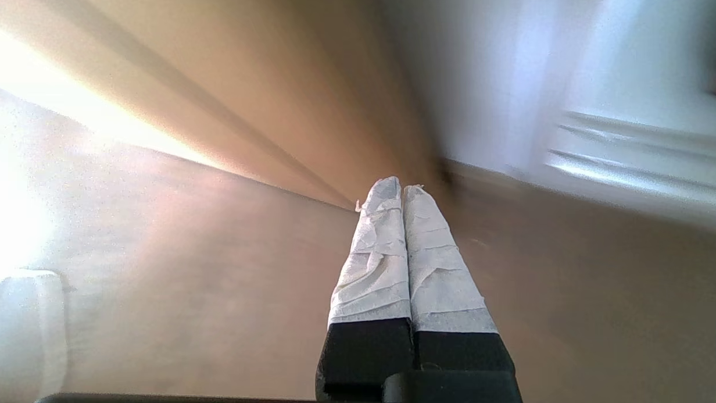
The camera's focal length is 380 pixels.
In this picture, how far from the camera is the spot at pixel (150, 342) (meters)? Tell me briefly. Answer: The estimated depth of the spot at pixel (150, 342) from the camera is 0.820 meters.
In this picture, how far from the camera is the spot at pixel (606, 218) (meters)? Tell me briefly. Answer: The estimated depth of the spot at pixel (606, 218) from the camera is 0.588 meters.
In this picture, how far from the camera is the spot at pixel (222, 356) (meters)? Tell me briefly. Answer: The estimated depth of the spot at pixel (222, 356) from the camera is 0.752 meters.
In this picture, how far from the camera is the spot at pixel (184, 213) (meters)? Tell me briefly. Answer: The estimated depth of the spot at pixel (184, 213) from the camera is 0.880 meters.
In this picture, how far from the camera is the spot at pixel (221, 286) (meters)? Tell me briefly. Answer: The estimated depth of the spot at pixel (221, 286) from the camera is 0.793 meters.
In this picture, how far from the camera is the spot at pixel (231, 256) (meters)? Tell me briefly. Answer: The estimated depth of the spot at pixel (231, 256) from the camera is 0.803 meters.
